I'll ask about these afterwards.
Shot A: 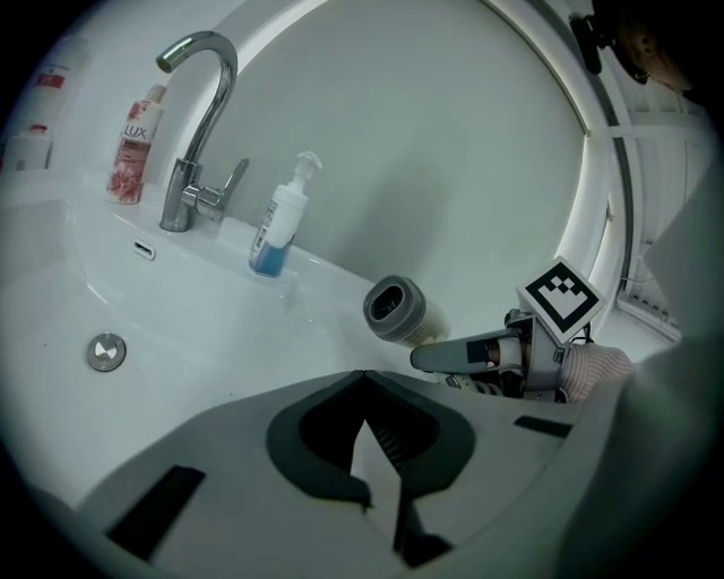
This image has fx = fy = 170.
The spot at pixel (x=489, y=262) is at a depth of 21.0 inches.
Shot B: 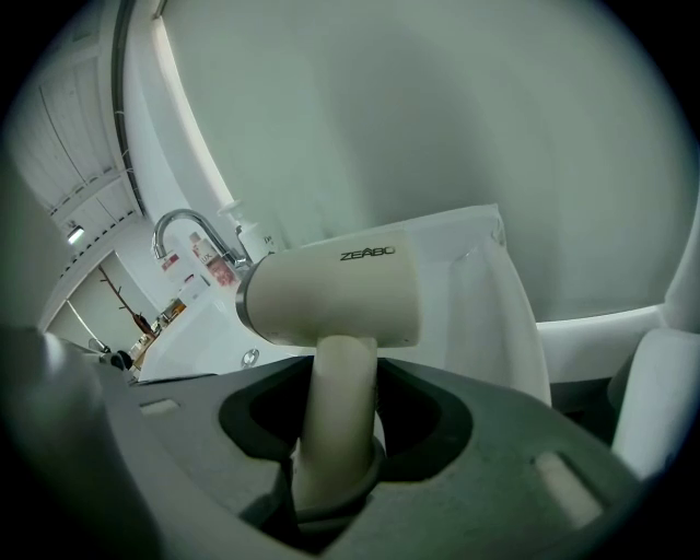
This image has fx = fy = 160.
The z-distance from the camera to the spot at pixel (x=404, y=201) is 11.5 inches.
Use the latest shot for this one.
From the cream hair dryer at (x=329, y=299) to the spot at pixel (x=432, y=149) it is 11.6 inches.
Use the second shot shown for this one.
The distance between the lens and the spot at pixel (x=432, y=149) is 8.3 inches.
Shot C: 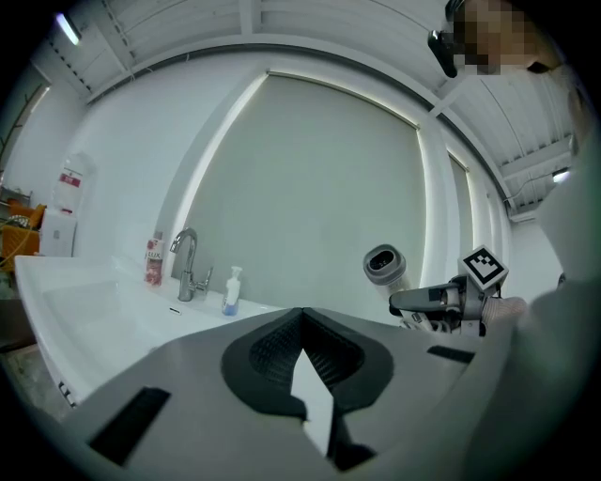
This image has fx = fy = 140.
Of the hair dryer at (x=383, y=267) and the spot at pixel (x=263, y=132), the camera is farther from the spot at pixel (x=263, y=132).
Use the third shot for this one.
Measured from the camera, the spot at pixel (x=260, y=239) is 26.1 inches away.
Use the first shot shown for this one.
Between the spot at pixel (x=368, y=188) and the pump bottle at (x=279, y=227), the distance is 11.1 inches.
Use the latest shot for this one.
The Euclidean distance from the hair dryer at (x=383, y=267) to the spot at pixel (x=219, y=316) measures 19.6 inches.
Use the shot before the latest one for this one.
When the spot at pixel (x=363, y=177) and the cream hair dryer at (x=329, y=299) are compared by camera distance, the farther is the spot at pixel (x=363, y=177).
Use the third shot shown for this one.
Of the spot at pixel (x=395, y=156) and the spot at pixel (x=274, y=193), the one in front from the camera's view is the spot at pixel (x=274, y=193).
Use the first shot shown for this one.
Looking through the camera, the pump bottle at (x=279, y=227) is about 7.8 inches away.
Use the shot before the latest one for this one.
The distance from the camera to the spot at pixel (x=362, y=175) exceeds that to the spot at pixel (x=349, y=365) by 8.5 inches.
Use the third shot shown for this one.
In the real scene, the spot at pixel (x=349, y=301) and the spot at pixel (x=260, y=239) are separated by 22.1 inches, point to point.
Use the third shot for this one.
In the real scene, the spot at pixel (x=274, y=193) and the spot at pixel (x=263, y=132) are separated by 16.7 inches, point to point.
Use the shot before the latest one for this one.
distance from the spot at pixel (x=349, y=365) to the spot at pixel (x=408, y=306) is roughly 1.6 inches
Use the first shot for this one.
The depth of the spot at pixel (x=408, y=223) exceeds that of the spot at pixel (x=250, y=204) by 3.5 inches.
